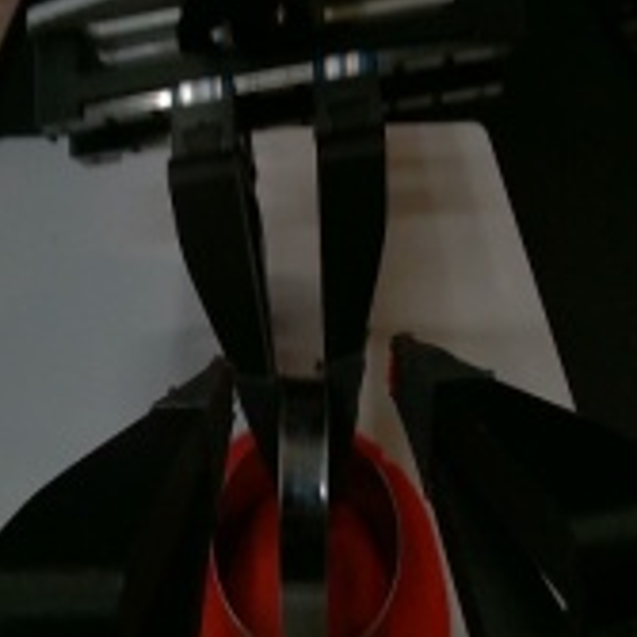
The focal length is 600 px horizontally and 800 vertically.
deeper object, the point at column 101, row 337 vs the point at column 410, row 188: the point at column 410, row 188
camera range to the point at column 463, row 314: 0.26 meters
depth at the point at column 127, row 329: 0.25 meters
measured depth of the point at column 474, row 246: 0.28 meters
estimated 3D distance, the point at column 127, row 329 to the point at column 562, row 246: 0.20 meters
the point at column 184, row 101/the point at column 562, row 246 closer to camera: the point at column 184, row 101
